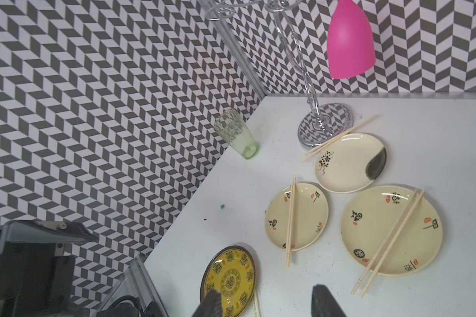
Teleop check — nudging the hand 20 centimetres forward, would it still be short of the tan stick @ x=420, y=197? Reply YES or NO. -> YES.
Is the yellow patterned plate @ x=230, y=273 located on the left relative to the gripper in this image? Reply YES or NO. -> YES.
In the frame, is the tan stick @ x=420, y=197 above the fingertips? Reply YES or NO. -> YES.
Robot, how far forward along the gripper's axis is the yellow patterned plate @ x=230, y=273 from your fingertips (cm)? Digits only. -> 28.7
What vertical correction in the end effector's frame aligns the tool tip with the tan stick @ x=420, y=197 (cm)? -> down by 11.3
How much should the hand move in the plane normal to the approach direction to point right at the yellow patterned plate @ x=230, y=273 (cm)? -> left by 5.4, down by 32.0
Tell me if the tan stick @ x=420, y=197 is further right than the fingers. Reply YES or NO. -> YES.
